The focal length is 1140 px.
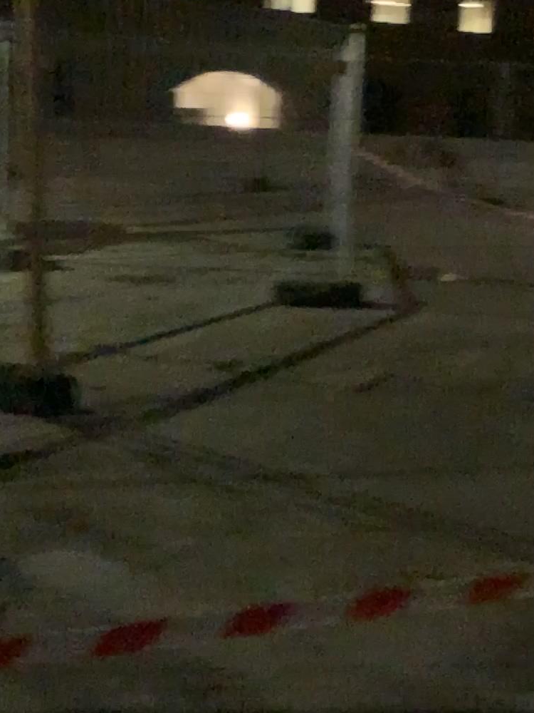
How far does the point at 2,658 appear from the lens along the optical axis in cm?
292

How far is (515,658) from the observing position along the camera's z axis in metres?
2.99

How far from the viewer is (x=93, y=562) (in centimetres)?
351

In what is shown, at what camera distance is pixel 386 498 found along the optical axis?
4.11 m

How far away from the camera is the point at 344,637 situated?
10.2 ft

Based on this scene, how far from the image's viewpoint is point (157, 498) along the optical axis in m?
4.05

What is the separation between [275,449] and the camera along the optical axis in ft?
15.1

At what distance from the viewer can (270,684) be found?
2.82m
